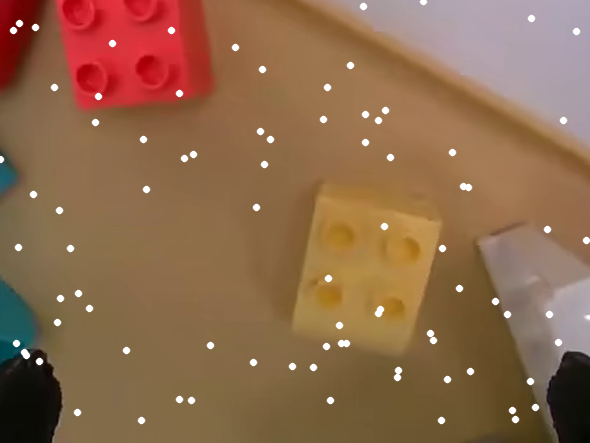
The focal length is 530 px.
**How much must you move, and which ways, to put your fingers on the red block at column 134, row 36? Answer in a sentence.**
It needs 41 mm left, 49 mm up and 65 mm forward.

